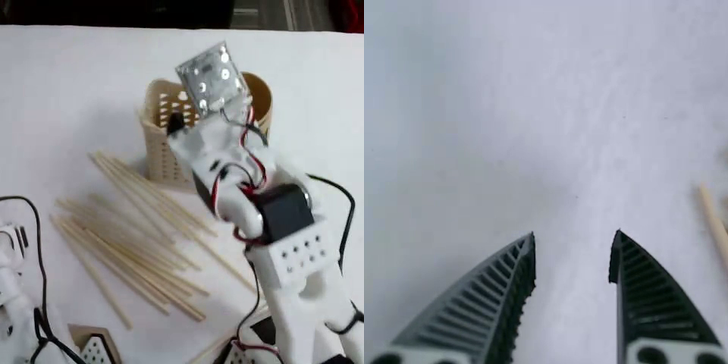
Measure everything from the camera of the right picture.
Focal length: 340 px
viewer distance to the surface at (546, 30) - 18.6 centimetres
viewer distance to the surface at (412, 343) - 8.1 centimetres
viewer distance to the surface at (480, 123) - 18.6 centimetres
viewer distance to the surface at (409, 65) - 20.0 centimetres
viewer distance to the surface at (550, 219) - 17.2 centimetres
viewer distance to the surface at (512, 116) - 18.3 centimetres
